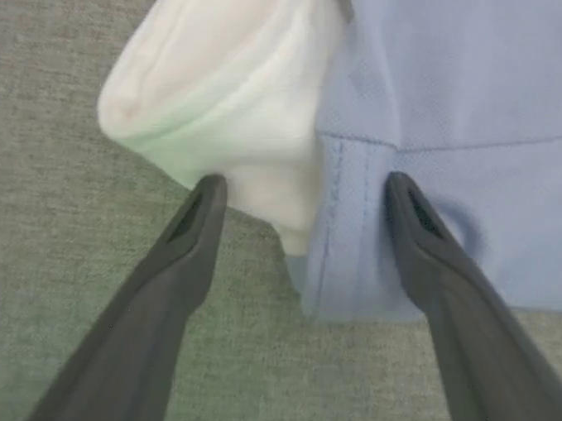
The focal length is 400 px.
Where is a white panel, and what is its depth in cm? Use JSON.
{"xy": [227, 65], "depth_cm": 9.4}
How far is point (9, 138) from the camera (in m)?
0.10
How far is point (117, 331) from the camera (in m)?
0.06
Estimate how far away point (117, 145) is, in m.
0.11
